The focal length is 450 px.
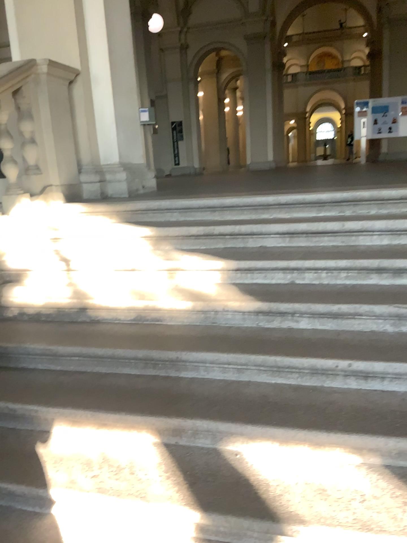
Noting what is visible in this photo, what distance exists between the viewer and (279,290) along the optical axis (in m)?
2.32

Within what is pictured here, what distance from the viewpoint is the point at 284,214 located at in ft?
9.19

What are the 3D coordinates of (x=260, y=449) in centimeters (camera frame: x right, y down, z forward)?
(22, 70, 173)

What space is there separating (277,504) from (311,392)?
0.52 metres

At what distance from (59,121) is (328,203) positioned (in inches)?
82.8

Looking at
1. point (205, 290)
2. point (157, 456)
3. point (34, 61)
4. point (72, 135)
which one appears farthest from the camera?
point (72, 135)

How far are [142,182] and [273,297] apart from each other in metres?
2.18

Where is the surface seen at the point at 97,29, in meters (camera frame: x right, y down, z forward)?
(-0.87, -1.95, 3.75)

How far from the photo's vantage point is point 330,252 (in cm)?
250

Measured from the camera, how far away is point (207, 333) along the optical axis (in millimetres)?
2199

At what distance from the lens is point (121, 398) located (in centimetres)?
195

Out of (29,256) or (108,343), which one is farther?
(29,256)

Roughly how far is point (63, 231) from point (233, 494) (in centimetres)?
217

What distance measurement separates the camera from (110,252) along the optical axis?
2.84m

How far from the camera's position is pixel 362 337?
80.0 inches

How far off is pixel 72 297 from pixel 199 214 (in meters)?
0.96

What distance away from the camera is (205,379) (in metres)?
2.03

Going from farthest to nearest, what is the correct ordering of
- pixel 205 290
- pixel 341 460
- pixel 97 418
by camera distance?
1. pixel 205 290
2. pixel 97 418
3. pixel 341 460

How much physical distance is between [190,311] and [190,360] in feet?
1.08

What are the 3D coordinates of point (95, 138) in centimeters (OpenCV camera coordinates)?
(-90, -108, 382)

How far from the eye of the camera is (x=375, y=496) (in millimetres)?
1495

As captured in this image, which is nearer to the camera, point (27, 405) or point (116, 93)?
point (27, 405)

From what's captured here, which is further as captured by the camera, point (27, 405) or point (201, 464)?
point (27, 405)
